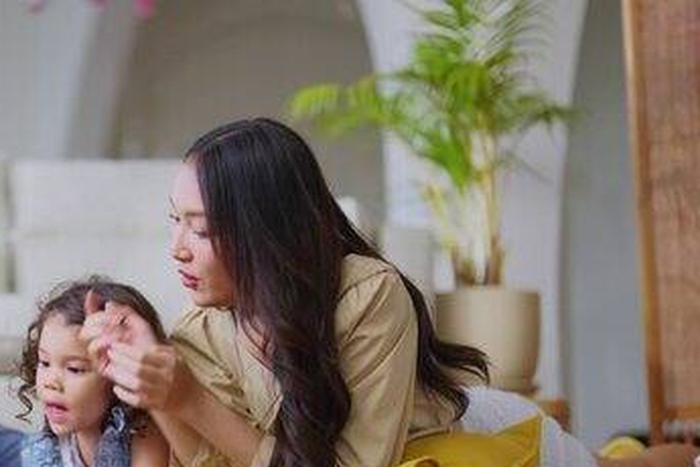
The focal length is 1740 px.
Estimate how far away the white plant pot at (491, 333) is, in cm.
491.8
